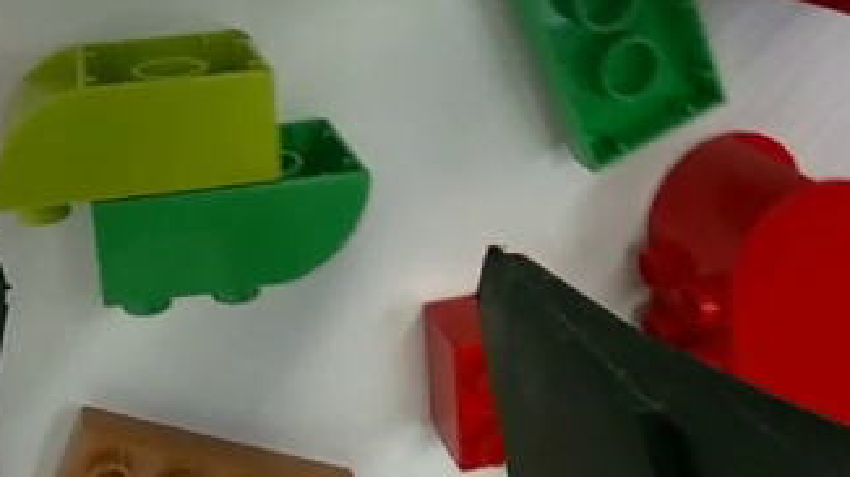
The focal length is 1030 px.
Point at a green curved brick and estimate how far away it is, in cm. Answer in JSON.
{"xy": [121, 118], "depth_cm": 16.4}
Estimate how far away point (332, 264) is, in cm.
21.3
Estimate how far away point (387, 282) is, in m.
0.217
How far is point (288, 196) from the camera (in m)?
0.174
